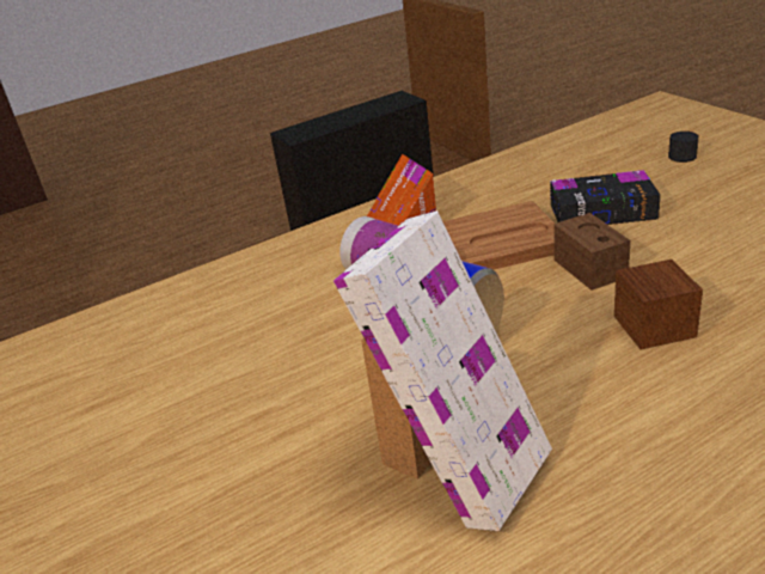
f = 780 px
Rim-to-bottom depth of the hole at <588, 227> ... 0.4 cm
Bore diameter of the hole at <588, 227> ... 2.2 cm
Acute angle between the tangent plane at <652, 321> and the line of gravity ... 0°
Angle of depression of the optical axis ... 32°
